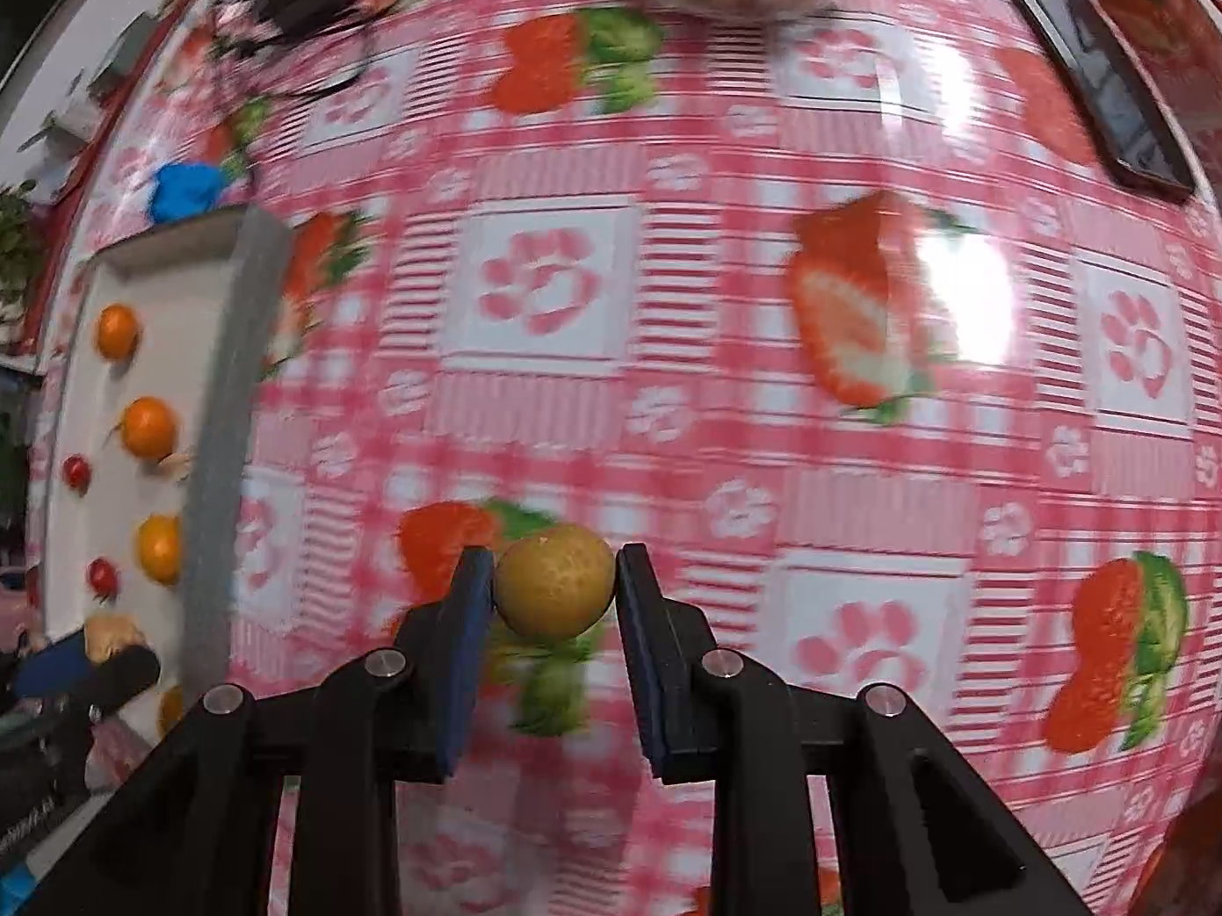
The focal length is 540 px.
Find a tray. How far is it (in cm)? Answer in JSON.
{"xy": [198, 282], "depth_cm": 26.9}
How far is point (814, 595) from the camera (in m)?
0.153
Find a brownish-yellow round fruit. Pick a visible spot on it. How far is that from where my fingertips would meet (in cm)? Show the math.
Where the fingertips would meet: at (557, 568), depth ≈ 12.9 cm
Brownish-yellow round fruit: at (555, 575), depth ≈ 10.8 cm
Forward = object depth − fingertip depth = 10.8 − 12.9 = -2.1 cm
Right of the fingertips ≈ -0.1 cm
Down from the fingertips ≈ -0.4 cm
Straight-line distance = √(forward² + right² + down²) = √((-2.1)² + (-0.1)² + (-0.4)²) = 2.1 cm
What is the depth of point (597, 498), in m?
0.181
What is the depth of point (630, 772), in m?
0.159
